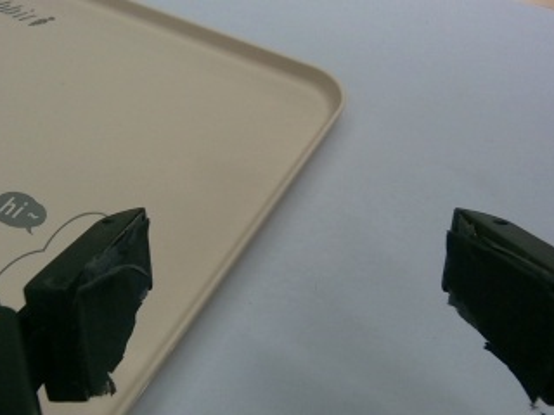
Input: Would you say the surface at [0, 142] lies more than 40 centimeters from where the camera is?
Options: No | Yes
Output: No
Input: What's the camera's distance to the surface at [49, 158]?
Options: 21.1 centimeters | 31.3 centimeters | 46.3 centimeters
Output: 21.1 centimeters
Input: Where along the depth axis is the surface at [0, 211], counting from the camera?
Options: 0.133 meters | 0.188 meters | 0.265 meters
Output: 0.188 meters
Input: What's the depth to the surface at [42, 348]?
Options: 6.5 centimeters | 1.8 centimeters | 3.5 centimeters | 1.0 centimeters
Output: 6.5 centimeters
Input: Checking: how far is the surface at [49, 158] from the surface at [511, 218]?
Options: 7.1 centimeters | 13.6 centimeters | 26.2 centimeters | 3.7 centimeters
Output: 26.2 centimeters
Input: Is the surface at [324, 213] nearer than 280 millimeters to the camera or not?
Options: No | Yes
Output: Yes
